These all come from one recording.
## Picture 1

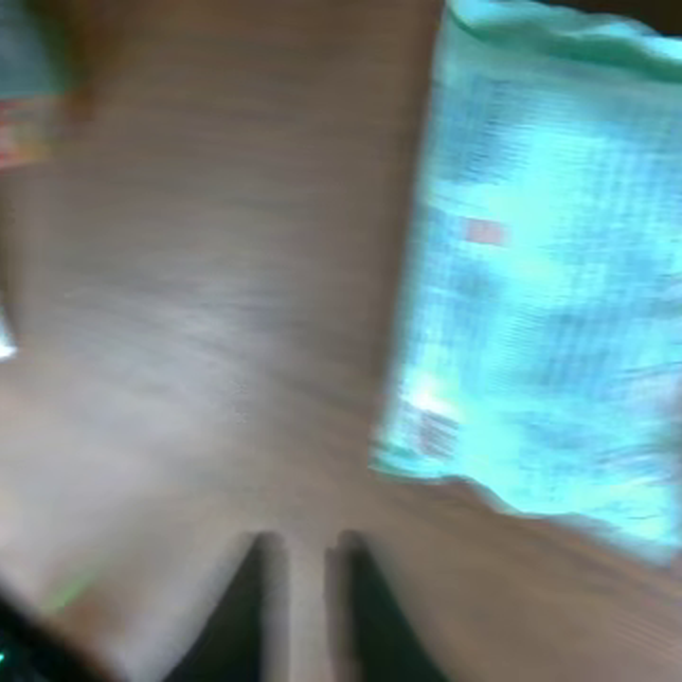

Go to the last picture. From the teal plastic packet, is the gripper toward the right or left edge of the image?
left
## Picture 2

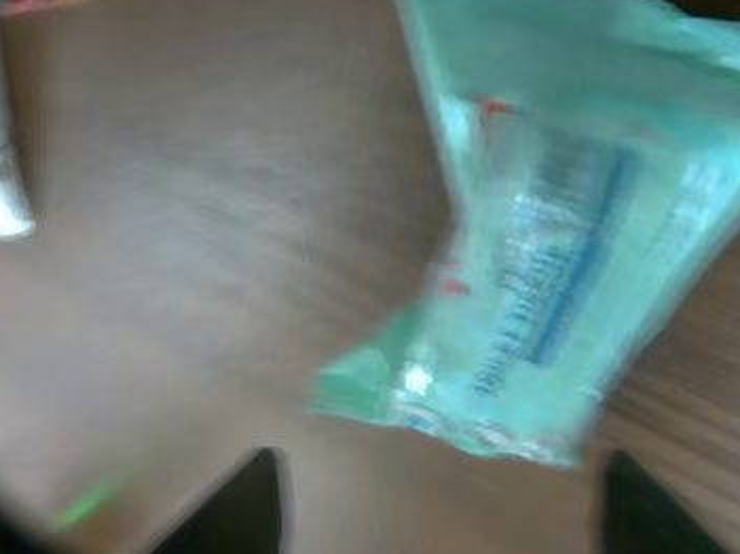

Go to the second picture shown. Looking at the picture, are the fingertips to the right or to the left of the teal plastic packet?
left
